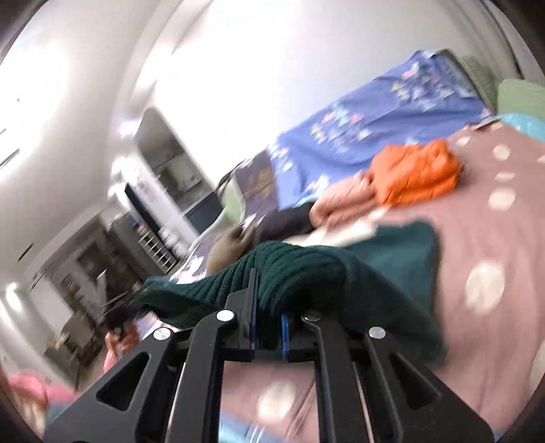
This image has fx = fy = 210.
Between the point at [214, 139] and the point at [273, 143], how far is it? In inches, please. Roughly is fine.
Around 29 inches.
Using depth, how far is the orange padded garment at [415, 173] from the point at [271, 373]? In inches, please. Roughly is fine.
Straight line: 19 inches.
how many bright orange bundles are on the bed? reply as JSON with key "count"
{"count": 1}
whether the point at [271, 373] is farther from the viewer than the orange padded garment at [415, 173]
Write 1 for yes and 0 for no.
0
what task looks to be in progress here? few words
folding clothes on a bed
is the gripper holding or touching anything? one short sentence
It's holding a dark green piece of fabric.
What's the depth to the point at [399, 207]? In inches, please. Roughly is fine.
17 inches from the camera.
